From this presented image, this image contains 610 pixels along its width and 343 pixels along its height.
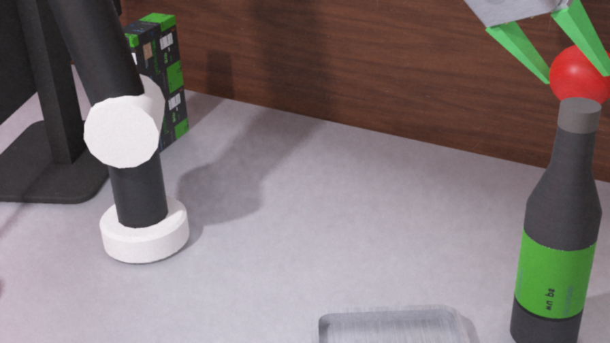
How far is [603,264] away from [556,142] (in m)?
0.248

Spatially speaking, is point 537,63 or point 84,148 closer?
point 537,63

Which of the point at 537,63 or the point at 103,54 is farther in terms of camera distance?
the point at 537,63

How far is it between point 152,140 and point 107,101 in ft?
0.189

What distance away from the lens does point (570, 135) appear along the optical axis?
0.563 m

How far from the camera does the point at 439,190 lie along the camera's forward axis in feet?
2.961

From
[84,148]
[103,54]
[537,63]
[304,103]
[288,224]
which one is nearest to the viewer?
[103,54]

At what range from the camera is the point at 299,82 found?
3.667 feet

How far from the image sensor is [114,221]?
0.804 meters

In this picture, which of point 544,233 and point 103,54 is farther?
point 103,54

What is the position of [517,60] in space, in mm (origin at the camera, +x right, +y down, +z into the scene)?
(268, -140, 926)

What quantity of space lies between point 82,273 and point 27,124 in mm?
420

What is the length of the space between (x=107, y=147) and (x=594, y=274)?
20.03 inches

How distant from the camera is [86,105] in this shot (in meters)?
1.168

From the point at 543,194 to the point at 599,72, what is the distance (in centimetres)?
22.2

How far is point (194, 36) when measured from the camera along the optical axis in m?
1.185

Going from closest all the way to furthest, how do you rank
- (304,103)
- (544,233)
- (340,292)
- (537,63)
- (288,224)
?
(544,233) < (340,292) < (537,63) < (288,224) < (304,103)

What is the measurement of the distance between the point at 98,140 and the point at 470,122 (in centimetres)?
51.2

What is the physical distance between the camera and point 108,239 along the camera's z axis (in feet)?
2.584

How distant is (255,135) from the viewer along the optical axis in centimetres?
105.4

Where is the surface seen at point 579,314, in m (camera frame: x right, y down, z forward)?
(0.238, 0.125, 0.637)

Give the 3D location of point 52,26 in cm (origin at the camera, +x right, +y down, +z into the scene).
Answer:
(-31.3, -17.9, 90.8)

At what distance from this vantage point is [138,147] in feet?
2.395
